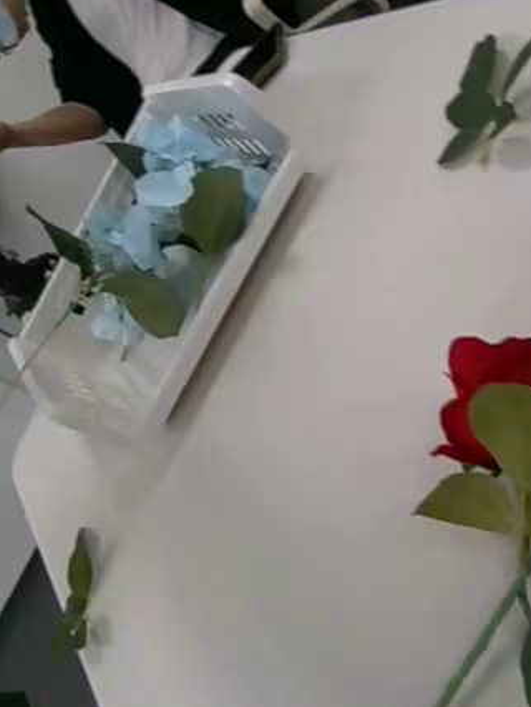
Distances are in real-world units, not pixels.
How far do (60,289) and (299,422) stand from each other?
1.457ft

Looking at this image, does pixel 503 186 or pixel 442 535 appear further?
pixel 503 186

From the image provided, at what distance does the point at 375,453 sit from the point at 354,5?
123.8 cm

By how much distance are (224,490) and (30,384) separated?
25.5 centimetres

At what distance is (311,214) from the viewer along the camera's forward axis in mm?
643

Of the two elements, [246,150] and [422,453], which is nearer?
[422,453]

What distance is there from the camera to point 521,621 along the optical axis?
0.318 metres

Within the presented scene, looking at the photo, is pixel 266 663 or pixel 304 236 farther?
pixel 304 236

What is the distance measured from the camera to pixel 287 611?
0.447m

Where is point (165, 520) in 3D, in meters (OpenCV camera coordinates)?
(-0.095, 0.159, 0.619)

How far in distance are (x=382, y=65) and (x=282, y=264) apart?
0.225 m

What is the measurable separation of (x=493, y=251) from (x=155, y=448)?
0.408 metres

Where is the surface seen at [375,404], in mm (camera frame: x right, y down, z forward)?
(80, 37, 467)

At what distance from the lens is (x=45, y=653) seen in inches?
91.50

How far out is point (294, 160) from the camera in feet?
2.100

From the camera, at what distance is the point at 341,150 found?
0.653m

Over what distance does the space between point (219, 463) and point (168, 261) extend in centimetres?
25.0

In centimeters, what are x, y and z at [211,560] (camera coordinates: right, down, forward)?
(-4.5, 17.3, 53.9)

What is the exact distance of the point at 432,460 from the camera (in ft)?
1.332

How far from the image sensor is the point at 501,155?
0.473 m

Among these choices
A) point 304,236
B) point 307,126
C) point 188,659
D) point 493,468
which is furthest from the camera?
point 307,126

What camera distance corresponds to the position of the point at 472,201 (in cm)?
47.6

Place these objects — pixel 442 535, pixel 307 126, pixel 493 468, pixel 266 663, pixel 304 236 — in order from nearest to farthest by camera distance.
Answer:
pixel 493 468 → pixel 442 535 → pixel 266 663 → pixel 304 236 → pixel 307 126
